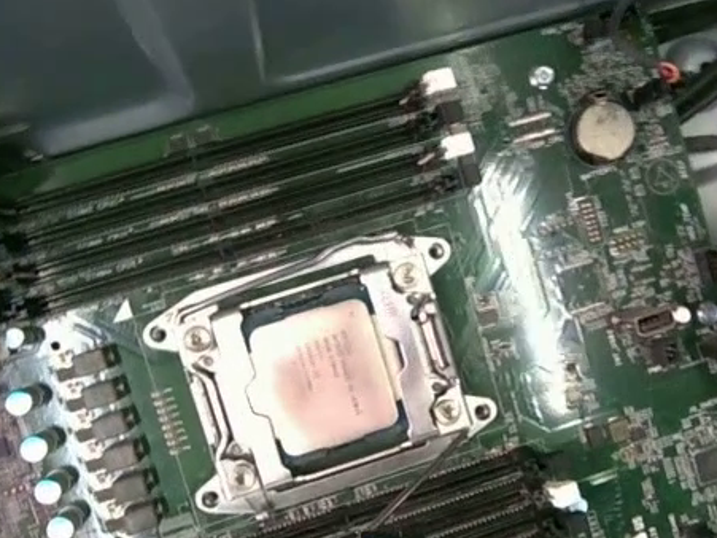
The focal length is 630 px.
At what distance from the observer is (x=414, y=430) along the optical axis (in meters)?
0.201

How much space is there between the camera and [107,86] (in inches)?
6.84

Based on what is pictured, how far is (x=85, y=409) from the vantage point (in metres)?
0.198

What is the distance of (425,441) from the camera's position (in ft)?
0.670

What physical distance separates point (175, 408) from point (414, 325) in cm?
8.1

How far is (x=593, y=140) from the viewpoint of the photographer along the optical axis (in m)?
0.213

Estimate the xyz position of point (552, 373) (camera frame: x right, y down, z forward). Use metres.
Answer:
(0.066, 0.036, 0.214)

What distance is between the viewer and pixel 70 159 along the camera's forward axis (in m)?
0.201

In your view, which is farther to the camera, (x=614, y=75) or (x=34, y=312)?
(x=614, y=75)

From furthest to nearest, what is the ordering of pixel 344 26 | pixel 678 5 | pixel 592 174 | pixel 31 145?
pixel 678 5 → pixel 592 174 → pixel 31 145 → pixel 344 26

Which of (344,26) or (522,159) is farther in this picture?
(522,159)

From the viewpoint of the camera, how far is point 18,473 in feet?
0.639

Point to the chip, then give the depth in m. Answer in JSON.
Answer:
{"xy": [325, 381], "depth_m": 0.198}

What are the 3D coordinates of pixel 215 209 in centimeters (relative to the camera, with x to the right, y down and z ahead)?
(-4.5, -1.9, 20.2)

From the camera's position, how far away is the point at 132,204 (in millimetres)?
199

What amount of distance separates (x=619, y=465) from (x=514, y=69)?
0.141 m

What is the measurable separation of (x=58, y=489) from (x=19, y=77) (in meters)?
0.119

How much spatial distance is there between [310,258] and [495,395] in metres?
0.077

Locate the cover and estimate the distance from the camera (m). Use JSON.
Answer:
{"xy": [412, 338], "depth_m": 0.203}
